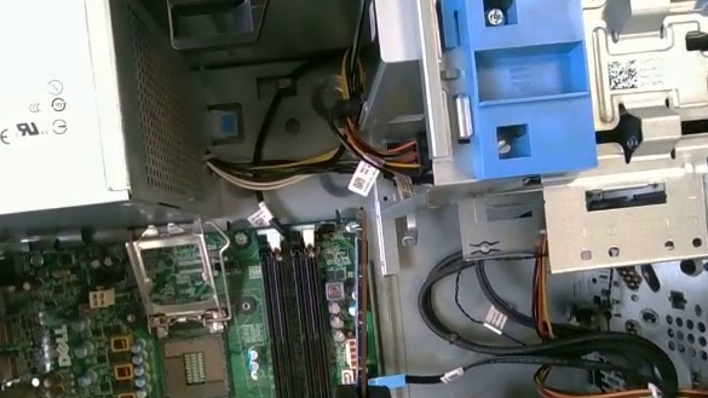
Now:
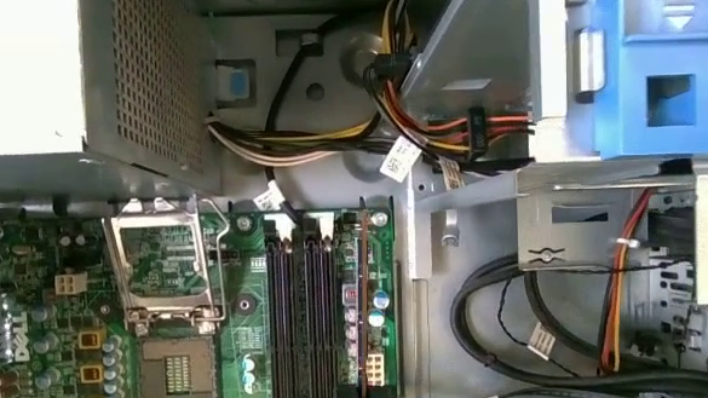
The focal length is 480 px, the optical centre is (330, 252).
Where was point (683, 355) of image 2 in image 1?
[610, 321]
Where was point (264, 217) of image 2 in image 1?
[257, 232]
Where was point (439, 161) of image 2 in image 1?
[395, 177]
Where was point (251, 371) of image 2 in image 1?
[255, 360]
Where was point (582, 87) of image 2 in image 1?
[461, 134]
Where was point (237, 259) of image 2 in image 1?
[238, 268]
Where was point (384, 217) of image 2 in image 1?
[356, 225]
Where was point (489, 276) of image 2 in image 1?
[448, 268]
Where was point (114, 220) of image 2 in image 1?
[135, 244]
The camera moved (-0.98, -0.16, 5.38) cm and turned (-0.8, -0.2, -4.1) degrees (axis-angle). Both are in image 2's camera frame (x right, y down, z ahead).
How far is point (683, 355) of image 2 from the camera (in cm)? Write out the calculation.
Match in image 1: (610, 321)
Lens distortion: small
With the camera's turn undone = (610, 321) rotated by (0.8, 0.2, 4.1) degrees = (606, 334)
Disparity in x = 606 − 683 = -77 px
Pixels from centre = 606 − 330 = 276 px
Depth = (focal length × move right − pixels from centre × move ahead) / disparity = (480 × (-0.98) − 276 × 5.38) / (-77) = (-470.4 − 1484.88) / (-77) = -1955.28 / (-77) = 25.4 cm
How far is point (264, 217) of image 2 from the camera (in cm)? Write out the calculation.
Match in image 1: (257, 232)
Lens distortion: small
With the camera's turn undone = (257, 232) rotated by (0.8, 0.2, 4.1) degrees = (261, 220)
Disparity in x = 261 − 264 = -3 px, too small to triangulate
Depth by eye ≈ 25.3 cm
